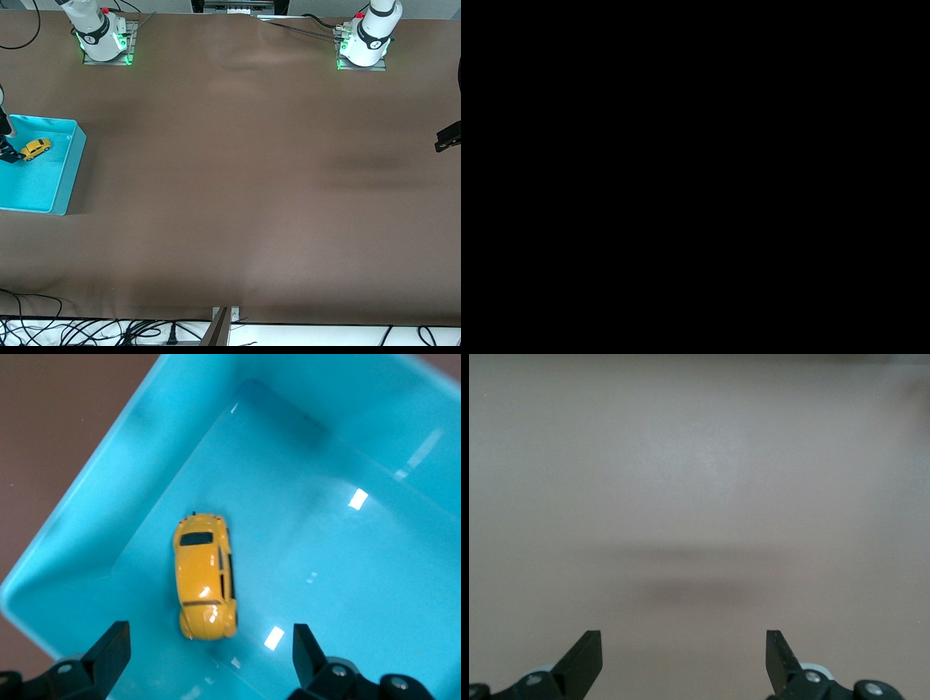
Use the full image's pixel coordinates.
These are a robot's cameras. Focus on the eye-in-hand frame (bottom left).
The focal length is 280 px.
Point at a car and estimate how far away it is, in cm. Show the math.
Position in the image: (205, 575)
Opposite edges: (199, 513), (210, 639)
Size in the image = sqrt((210 - 199)^2 + (639 - 513)^2) = 126 px
Physical size: about 10.1 cm
Distance from the camera = focal length * physical size / size in the image = 280 * 10.1 / 126 = 22.4 cm
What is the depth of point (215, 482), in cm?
24.6
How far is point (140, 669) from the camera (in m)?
0.176
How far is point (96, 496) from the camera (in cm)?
17.0
